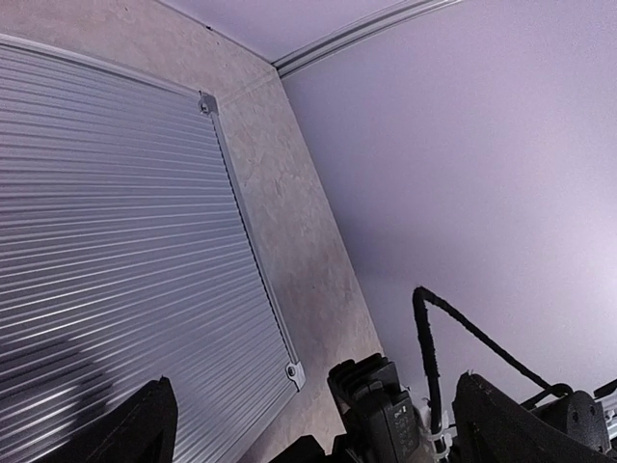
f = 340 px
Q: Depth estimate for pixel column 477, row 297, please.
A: I'd estimate 59.1 cm.
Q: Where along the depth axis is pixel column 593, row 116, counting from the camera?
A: 46.0 cm from the camera.
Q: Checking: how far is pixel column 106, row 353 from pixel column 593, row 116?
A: roughly 75.4 cm
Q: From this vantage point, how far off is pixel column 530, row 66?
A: Roughly 48.9 cm from the viewpoint.
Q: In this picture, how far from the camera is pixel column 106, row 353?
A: Depth: 10.2 cm.
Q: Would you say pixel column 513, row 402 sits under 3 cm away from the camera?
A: No
